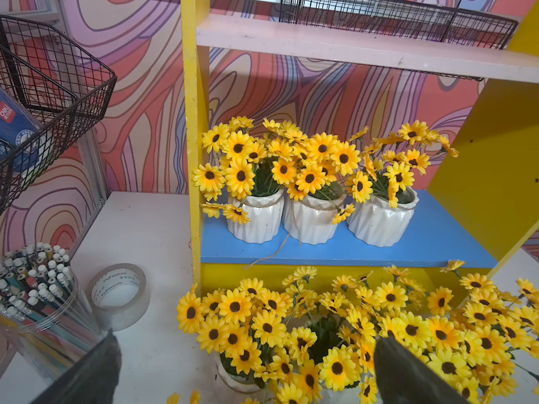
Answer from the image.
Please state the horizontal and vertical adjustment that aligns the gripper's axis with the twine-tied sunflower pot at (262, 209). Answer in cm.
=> 2.5 cm right, 8.5 cm down
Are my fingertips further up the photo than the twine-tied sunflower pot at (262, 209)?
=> no
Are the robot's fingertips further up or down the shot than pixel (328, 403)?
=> up
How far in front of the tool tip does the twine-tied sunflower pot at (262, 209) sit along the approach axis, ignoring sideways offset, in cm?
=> 26.5 cm
